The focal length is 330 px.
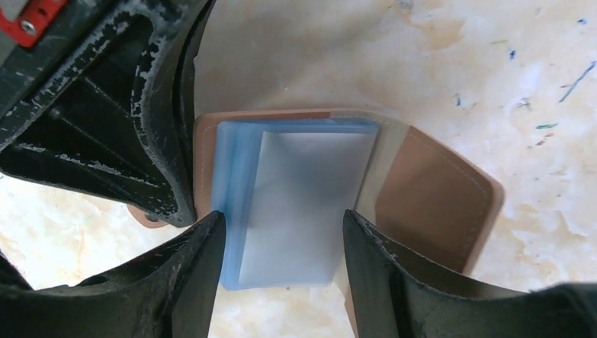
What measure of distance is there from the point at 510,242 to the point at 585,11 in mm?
127

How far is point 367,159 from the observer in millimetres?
147

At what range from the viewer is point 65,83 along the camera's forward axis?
0.07 meters

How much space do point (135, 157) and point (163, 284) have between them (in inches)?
2.30

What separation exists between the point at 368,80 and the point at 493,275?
0.467ft

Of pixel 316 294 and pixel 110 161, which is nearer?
pixel 110 161

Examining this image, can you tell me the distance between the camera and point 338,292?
20.2 cm

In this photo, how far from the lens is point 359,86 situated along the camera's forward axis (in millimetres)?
171

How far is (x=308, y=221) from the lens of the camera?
15.5 cm

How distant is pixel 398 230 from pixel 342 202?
0.03 meters

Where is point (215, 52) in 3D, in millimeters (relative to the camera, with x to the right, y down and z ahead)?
(-42, -59, 165)

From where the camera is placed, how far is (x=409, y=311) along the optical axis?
0.07 meters

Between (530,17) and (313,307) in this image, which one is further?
(313,307)

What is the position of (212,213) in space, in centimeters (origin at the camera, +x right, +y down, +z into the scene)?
(-3.6, 1.8, 13.6)

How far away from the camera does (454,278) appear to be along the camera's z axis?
0.08 m

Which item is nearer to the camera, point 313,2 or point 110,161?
point 110,161

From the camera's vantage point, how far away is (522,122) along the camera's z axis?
0.18 m

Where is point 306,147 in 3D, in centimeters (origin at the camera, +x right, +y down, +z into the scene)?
(0.3, -0.9, 13.5)

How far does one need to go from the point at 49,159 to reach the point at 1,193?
0.11m

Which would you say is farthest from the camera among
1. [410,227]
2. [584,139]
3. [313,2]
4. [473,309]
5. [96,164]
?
[584,139]

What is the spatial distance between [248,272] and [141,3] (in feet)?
0.43

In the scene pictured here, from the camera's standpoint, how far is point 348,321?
0.21 metres

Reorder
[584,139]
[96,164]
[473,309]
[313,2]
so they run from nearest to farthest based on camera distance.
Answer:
[473,309] → [96,164] → [313,2] → [584,139]
